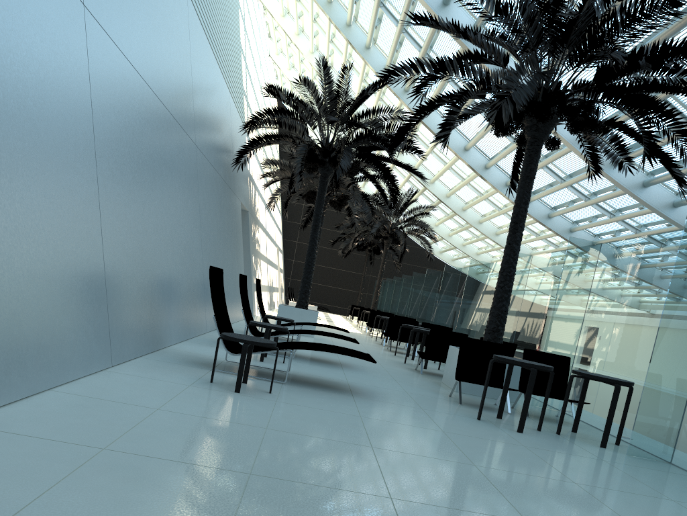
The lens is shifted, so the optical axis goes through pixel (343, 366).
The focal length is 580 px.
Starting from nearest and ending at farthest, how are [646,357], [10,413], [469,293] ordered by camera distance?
1. [10,413]
2. [646,357]
3. [469,293]

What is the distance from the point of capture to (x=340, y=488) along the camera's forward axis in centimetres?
338

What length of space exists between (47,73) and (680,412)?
675cm

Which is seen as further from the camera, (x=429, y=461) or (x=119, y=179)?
(x=119, y=179)

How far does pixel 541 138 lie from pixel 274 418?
693 cm

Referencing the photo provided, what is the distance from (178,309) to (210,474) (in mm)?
5736

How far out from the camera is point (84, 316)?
5.04 m

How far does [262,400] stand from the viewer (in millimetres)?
5470

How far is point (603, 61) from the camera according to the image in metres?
8.00

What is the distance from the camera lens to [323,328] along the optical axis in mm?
19245

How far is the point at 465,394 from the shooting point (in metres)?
8.95

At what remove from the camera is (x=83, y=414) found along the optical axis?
3855 millimetres

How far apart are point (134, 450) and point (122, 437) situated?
0.84 feet

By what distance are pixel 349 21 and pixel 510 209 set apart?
8.86m

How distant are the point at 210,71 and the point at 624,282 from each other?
30.2 feet

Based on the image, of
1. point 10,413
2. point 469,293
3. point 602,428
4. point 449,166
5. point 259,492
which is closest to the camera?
point 259,492

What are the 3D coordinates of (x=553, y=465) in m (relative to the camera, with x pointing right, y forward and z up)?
(1.84, 5.13, -0.86)

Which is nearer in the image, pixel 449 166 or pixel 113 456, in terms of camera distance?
pixel 113 456

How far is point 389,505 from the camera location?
325cm

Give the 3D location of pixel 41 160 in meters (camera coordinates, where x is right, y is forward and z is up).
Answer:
(-2.23, 4.33, 1.53)

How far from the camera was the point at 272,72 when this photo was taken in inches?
1309

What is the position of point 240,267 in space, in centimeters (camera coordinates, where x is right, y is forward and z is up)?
(-280, 1588, 269)

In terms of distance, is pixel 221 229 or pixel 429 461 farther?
pixel 221 229
